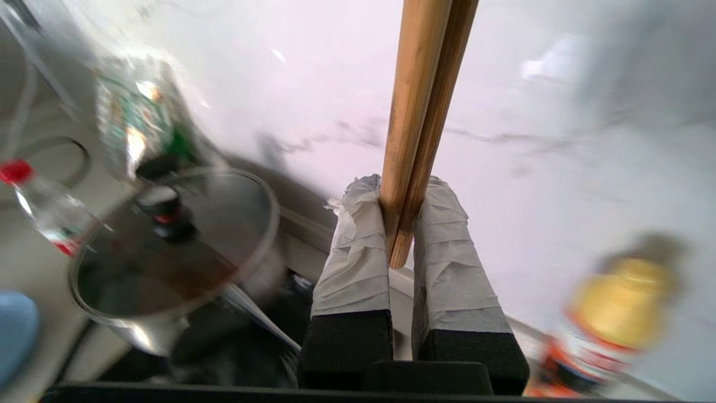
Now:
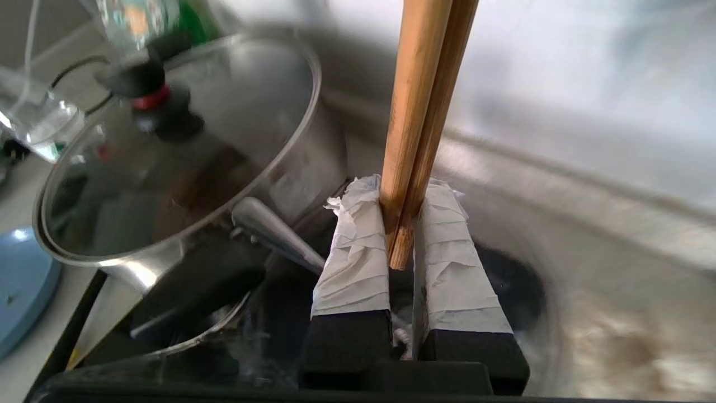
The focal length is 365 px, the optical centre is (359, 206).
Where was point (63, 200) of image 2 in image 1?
[85, 279]
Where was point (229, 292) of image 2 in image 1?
[221, 343]
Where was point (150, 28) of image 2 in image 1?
[146, 146]
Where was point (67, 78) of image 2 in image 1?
[34, 155]
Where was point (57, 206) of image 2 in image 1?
[82, 283]
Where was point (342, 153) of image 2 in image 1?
[285, 254]
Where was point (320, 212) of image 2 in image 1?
[269, 295]
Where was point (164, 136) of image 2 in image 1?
[170, 240]
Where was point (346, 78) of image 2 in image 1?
[290, 201]
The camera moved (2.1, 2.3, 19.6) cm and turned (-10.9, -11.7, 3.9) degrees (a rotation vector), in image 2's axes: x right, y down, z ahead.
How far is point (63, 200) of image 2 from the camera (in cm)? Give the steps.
Same point in image 1: (85, 279)
Lens distortion: small
Corrected for the turn = (85, 279) rotated by (10.9, 11.7, -3.9) degrees = (194, 218)
Shift in x = 194 - 63 = 131 px
Pixels from centre = 194 - 359 = -165 px
Depth = (focal length * move right - pixels from centre * move ahead) / shift = (365 * 2.1 - (-165) * 19.6) / 131 = (766.5 - (-3234)) / 131 = 4000.5 / 131 = 30.5 cm
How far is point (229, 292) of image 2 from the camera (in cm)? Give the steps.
Same point in image 1: (221, 343)
Lens distortion: small
Corrected for the turn = (221, 343) rotated by (10.9, 11.7, -3.9) degrees = (312, 269)
Shift in x = 312 - 229 = 83 px
Pixels from centre = 312 - 359 = -47 px
Depth = (focal length * move right - pixels from centre * move ahead) / shift = (365 * 2.1 - (-47) * 19.6) / 83 = (766.5 - (-921.2)) / 83 = 1687.7 / 83 = 20.3 cm
